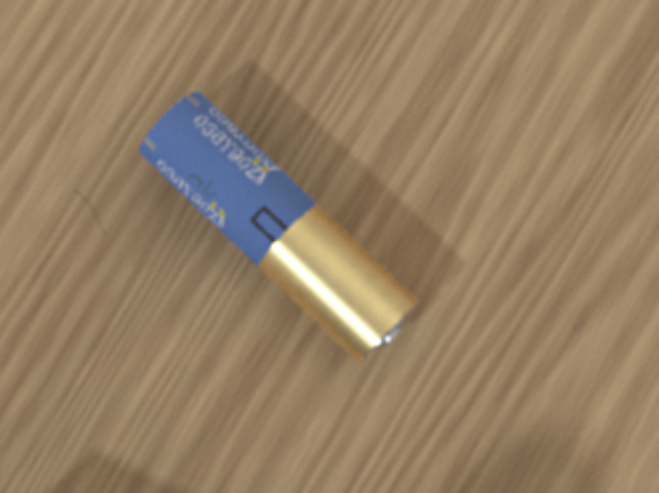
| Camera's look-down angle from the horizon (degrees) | 84 |
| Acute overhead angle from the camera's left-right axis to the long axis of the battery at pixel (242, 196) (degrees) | 44 |
